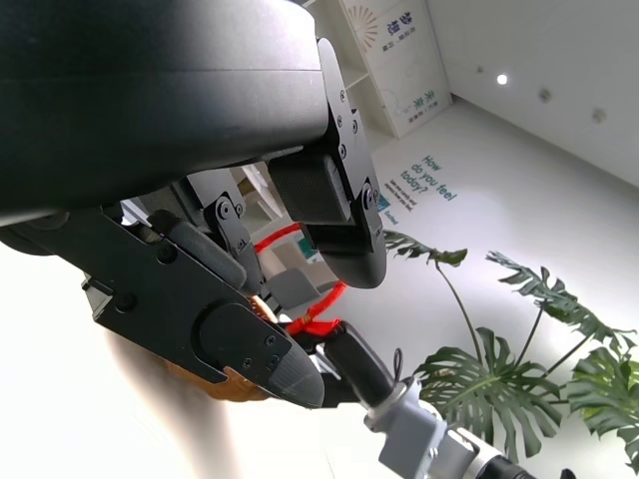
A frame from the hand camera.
Which lies at a shorter distance from the camera: the spot at (53,271) or the spot at (493,151)?
The spot at (53,271)

How far from the spot at (575,43) is the spot at (514,53)?
0.56 meters

Guess how far the spot at (275,216) is from the lens.
3.93 meters

